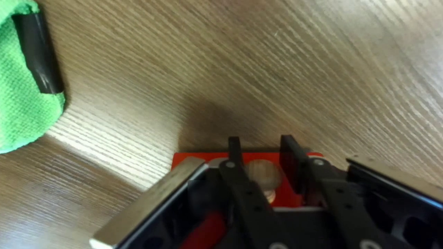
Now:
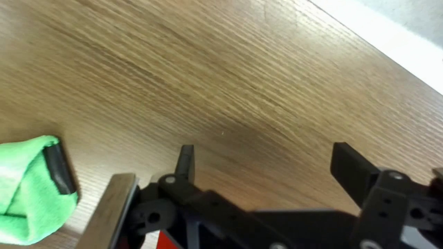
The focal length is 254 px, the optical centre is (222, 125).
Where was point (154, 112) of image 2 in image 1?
out of view
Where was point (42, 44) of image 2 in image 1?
out of view
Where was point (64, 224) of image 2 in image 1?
[46, 135]
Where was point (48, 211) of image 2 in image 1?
[24, 112]
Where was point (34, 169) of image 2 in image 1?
[2, 48]
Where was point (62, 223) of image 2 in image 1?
[43, 131]
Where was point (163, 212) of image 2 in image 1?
on the gripper
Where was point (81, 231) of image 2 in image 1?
[69, 148]
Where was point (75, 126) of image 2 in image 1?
out of view
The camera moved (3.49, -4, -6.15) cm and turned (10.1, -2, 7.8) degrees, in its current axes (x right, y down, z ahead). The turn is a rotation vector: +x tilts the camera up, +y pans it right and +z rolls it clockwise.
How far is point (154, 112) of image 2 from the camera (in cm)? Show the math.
In image 1: out of view, so can't triangulate
Estimated depth ≈ 22.5 cm
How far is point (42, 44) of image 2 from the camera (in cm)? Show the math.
In image 1: out of view, so can't triangulate
Estimated depth ≈ 20.5 cm
